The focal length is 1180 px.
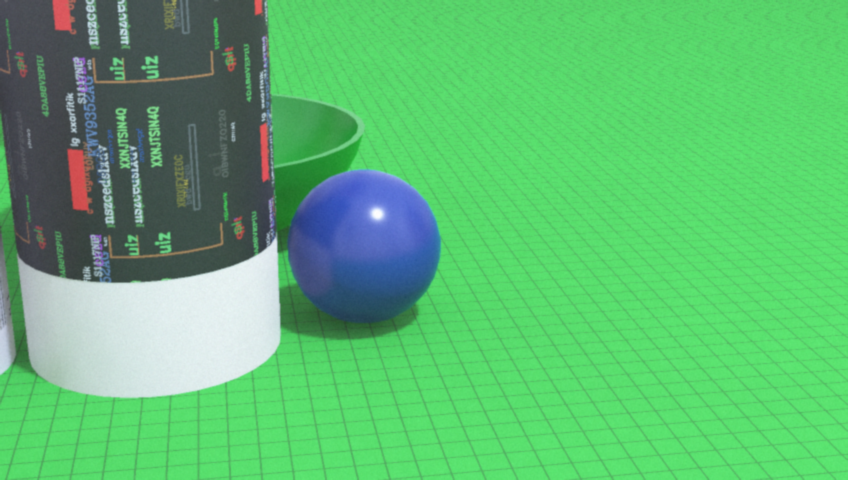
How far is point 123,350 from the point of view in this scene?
1.239ft

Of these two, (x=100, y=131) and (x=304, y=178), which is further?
(x=304, y=178)

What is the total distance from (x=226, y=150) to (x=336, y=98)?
435mm

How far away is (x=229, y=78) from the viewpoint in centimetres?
36.6

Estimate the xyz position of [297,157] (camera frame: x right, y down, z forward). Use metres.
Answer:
(-0.062, -0.041, 0.581)

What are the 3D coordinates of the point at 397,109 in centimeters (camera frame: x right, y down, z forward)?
(-1.7, -8.5, 77.1)

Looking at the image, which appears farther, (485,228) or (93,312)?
(485,228)

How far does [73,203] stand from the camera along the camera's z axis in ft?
1.191

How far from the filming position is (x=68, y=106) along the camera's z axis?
1.156ft

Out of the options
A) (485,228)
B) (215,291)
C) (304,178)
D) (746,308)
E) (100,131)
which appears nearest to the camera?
(100,131)

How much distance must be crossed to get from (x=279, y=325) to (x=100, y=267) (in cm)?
7.9

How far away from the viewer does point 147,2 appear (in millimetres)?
343

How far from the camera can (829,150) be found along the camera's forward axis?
2.225 ft

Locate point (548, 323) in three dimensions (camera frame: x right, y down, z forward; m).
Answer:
(0.047, 0.031, 0.442)

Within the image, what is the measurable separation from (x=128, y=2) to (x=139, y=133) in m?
0.039

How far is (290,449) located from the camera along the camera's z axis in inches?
13.86

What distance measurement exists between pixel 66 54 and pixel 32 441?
4.59 inches

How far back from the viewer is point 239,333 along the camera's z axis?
394 mm

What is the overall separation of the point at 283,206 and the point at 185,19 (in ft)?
0.490

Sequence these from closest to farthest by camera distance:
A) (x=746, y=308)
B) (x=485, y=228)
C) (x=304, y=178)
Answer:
1. (x=746, y=308)
2. (x=304, y=178)
3. (x=485, y=228)

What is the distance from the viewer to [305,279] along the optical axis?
0.421m
